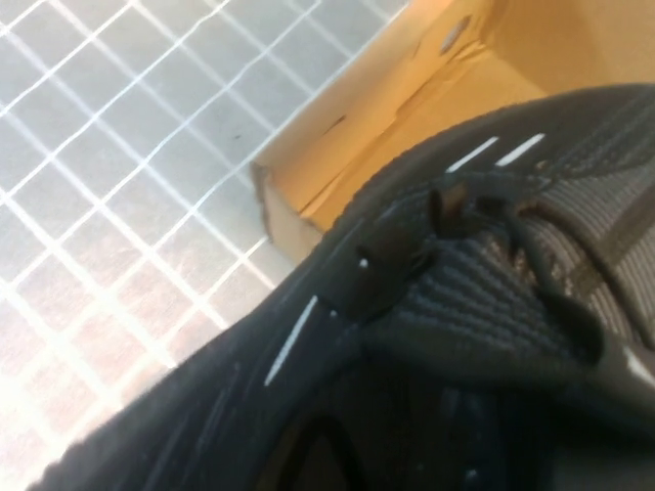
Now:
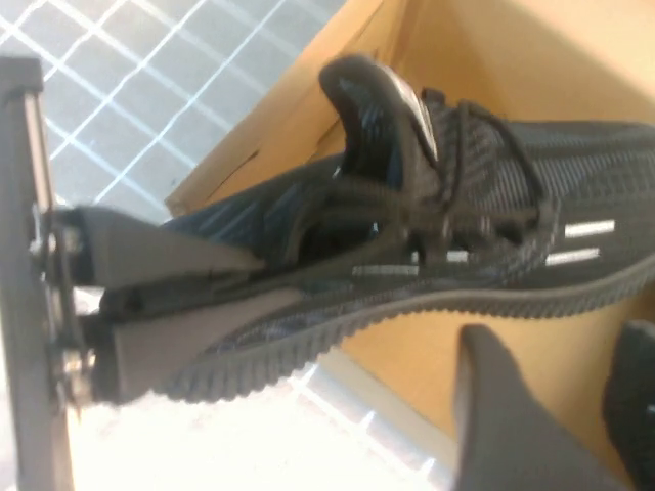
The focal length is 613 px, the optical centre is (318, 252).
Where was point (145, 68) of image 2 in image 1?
[220, 12]
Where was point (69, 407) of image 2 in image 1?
moved
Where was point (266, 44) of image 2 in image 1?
out of view
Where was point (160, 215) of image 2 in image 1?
[221, 168]
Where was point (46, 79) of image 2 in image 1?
[118, 14]
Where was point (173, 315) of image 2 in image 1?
moved
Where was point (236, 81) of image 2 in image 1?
[314, 35]
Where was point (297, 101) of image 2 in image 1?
[387, 58]
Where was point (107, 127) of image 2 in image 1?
[176, 71]
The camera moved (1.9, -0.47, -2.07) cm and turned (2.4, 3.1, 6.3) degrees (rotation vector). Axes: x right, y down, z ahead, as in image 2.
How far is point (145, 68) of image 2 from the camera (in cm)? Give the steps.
In image 1: (220, 12)
Lens distortion: small
With the camera's turn undone = (220, 12) rotated by (-2.4, -3.1, -6.3) degrees = (163, 52)
Disparity in x = 163 - 145 = 18 px
Pixels from centre = 163 - 318 = -155 px
Depth = (focal length * move right - pixels from centre * move ahead) / disparity = (613 * 1.9 - (-155) * (-2.07)) / 18 = (1164.7 - 320.85) / 18 = 843.85 / 18 = 46.9 cm
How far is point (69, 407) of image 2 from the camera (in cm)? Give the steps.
In image 1: it moved, so can't triangulate
Estimated depth ~ 16.3 cm
